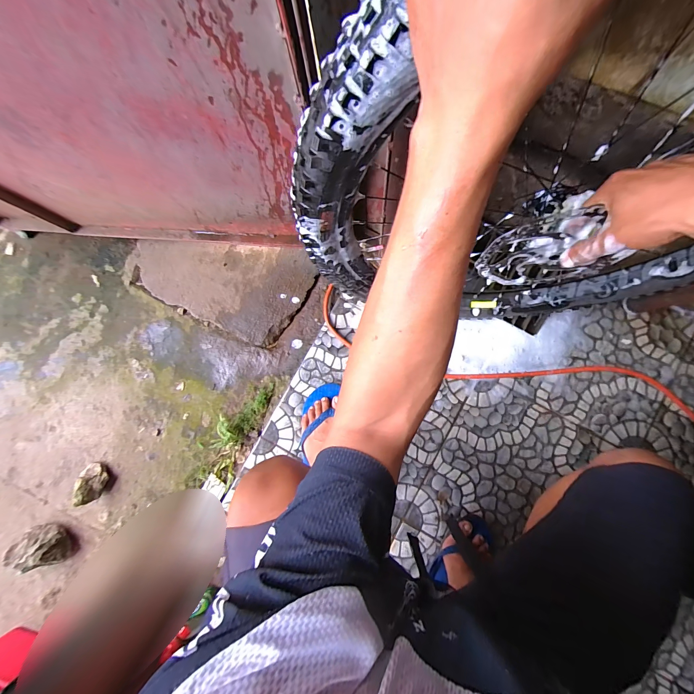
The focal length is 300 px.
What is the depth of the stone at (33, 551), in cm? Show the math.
Endpoints: (2, 559), (73, 539)
Actual span: about 17.9 cm
Span in pixels = sqrt((73 - 2)^2 + (559 - 539)^2) = 74 px
Depth = focal length * actual span / span in pixels = 300 * 17.9 / 74 = 72.6 cm
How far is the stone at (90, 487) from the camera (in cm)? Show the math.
Endpoints: (99, 462), (77, 507)
Actual span: about 12.6 cm
Span in pixels = sqrt((99 - 77)^2 + (507 - 462)^2) = 50 px
Depth = focal length * actual span / span in pixels = 300 * 12.6 / 50 = 75.6 cm
